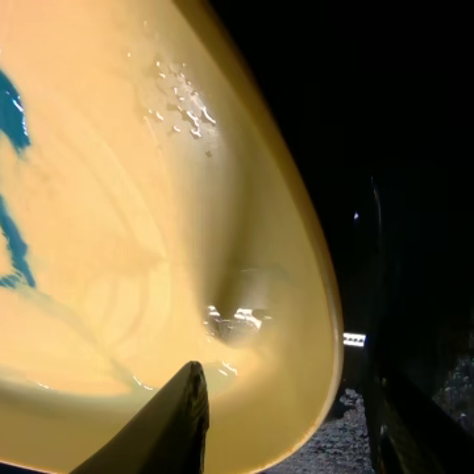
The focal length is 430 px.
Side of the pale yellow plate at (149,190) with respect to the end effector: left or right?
left
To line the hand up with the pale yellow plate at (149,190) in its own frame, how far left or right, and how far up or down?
left: 25 mm and up: 44 mm
